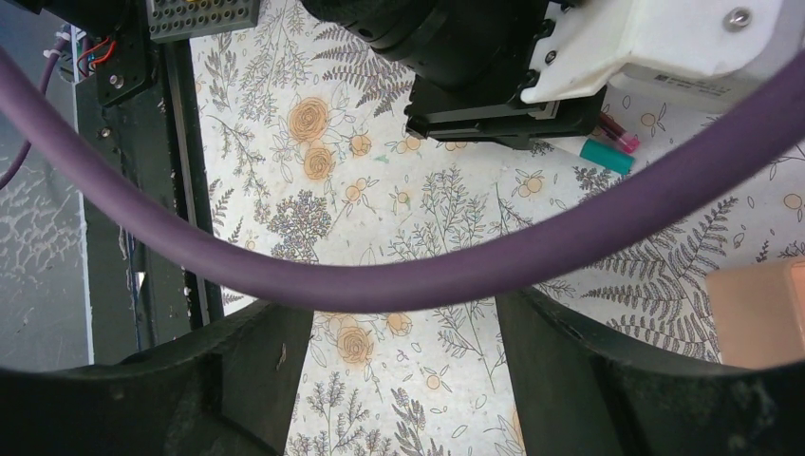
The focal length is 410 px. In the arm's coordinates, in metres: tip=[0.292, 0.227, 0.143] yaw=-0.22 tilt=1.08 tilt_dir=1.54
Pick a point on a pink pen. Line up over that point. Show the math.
Pink pen: at (627, 142)
Going straight down, the gripper lands at: (475, 293)
Offset right in the picture ≈ 0.101 m
Offset up in the picture ≈ 0.091 m
Picture right, in the arm's axes = (cos(yaw), sin(yaw)) = (cos(-0.22), sin(-0.22)) = (0.976, -0.218)
Picture up, in the arm's axes = (-sin(yaw), cos(yaw)) = (0.218, 0.976)
Move = offset right × picture right + offset up × picture up = 0.101 × (0.976, -0.218) + 0.091 × (0.218, 0.976) = (0.118, 0.067) m
Goal = tip + move = (0.292, 0.227) + (0.118, 0.067) = (0.410, 0.294) m
Length of the move = √(0.118² + 0.067²) = 0.136 m
Lined up already (within 0.02 m)? 0.136 ≥ 0.02, so no
